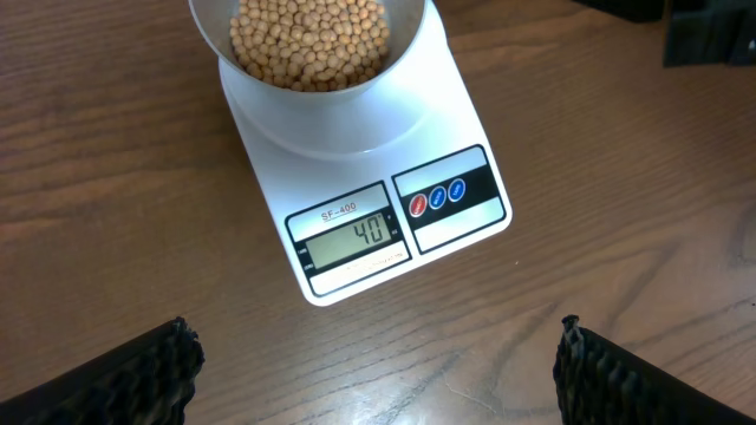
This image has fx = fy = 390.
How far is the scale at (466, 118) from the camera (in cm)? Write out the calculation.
Real size: about 14.9 cm
Opposite edges: (261, 187), (471, 105)
Size in the image = sqrt((471 - 261)^2 + (187 - 105)^2) = 225 px
Distance from the camera = focal length * real size / size in the image = 390 * 14.9 / 225 = 25.8 cm
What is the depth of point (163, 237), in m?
0.25
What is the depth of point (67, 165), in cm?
24.3
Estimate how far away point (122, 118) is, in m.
0.25
